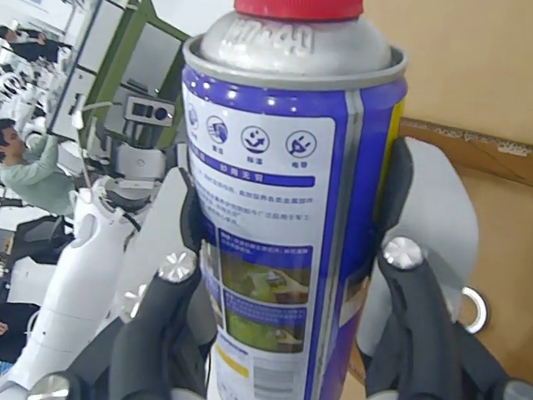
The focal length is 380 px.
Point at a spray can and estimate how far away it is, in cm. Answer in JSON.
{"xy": [296, 90], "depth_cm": 8.6}
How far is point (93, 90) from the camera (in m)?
1.732
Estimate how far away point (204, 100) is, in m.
0.091
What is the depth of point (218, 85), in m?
0.089
